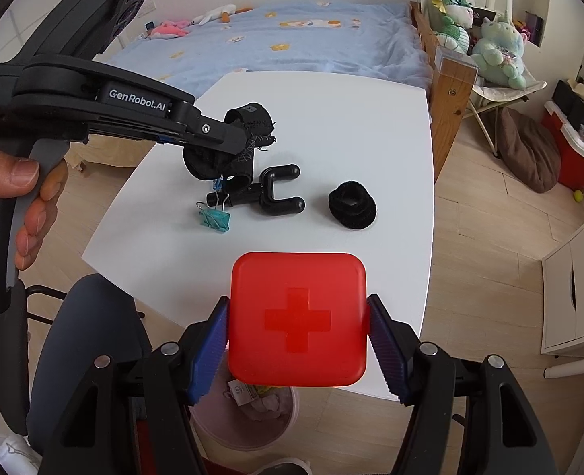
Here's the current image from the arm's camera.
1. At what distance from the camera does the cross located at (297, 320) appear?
10.0 cm
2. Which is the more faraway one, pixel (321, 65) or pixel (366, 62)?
Pixel (366, 62)
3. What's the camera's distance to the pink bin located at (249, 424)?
43.8 cm
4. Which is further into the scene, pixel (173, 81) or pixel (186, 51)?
Pixel (186, 51)
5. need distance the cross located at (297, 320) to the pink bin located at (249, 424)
52.7 cm
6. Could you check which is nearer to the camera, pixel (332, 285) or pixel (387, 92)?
Pixel (332, 285)
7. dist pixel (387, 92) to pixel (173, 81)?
57.7 cm
